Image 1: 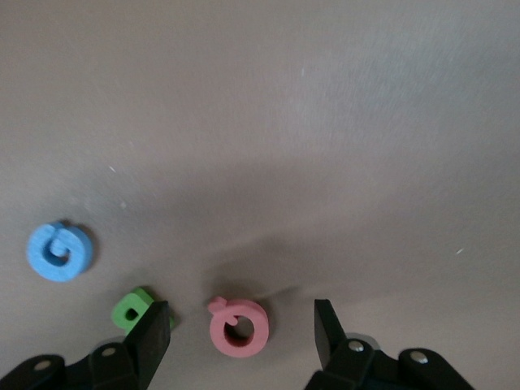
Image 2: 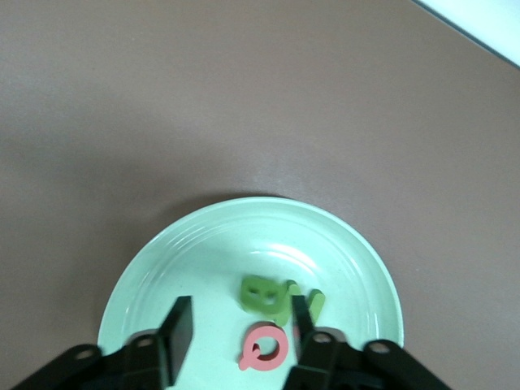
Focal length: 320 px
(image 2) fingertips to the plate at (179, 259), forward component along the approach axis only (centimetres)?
4.3 centimeters from the fingertips.

